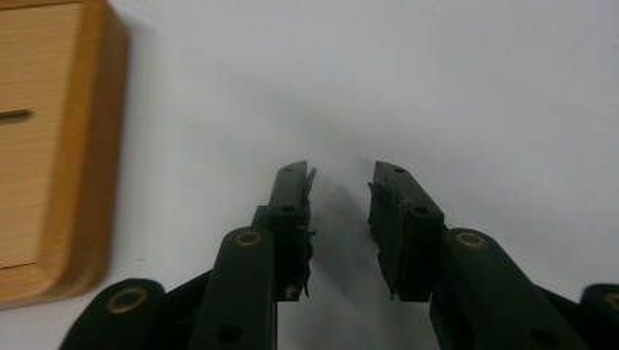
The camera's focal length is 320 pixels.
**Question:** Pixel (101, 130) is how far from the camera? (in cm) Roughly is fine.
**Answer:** About 12 centimeters from the camera.

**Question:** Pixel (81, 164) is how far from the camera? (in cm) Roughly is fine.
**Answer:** About 10 centimeters from the camera.

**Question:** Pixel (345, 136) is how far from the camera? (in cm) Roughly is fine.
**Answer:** About 13 centimeters from the camera.

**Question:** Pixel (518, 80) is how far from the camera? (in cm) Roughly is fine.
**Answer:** About 14 centimeters from the camera.

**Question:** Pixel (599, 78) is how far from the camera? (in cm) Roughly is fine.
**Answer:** About 14 centimeters from the camera.

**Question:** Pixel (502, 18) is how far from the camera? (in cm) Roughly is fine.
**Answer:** About 15 centimeters from the camera.

